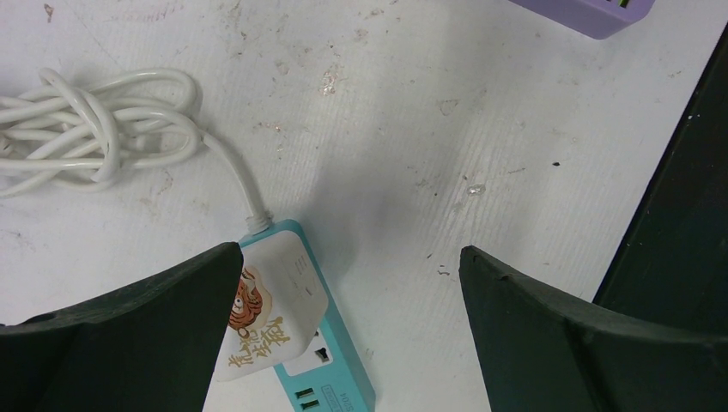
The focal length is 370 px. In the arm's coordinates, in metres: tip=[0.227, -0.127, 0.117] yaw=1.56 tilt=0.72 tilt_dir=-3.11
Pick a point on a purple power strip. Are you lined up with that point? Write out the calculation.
Purple power strip: pixel (597, 17)
Where the gripper would land, going straight down: (362, 207)
Error right in the image ≈ 0.135 m
Error up in the image ≈ 0.116 m
Image right, in the arm's axes = (cos(yaw), sin(yaw)) = (cos(1.56), sin(1.56)) = (0.011, 1.000)
Image up, in the arm's axes = (-sin(yaw), cos(yaw)) = (-1.000, 0.011)
Move = error right × image right + error up × image up = 0.135 × (0.011, 1.000) + 0.116 × (-1.000, 0.011) = (-0.115, 0.136) m
Target = tip + move = (0.227, -0.127) + (-0.115, 0.136) = (0.112, 0.009) m
Distance to move = √((-0.115)² + 0.136²) = 0.178 m
Lined up (within 0.02 m)? 0.178 ≥ 0.02, so no
